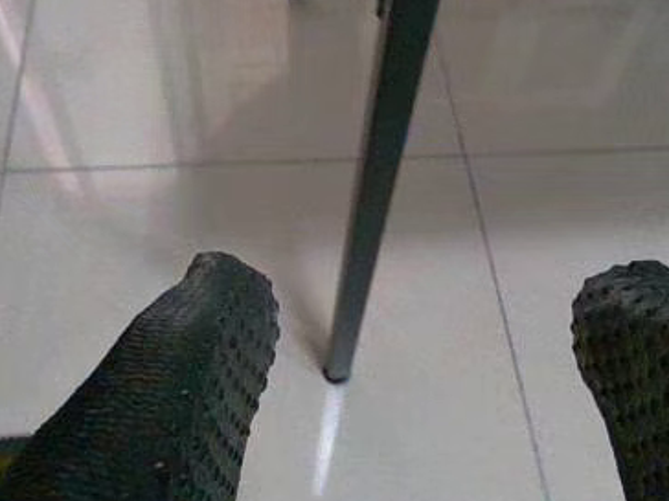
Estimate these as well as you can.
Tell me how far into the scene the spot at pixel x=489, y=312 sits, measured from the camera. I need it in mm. 826 mm
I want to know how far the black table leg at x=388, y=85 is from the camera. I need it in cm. 41.8 cm
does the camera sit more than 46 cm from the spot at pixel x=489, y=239 Yes
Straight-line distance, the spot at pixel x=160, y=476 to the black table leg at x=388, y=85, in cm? 37.6 cm
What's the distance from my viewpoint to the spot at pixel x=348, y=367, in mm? 748 mm
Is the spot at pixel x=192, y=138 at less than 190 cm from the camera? Yes
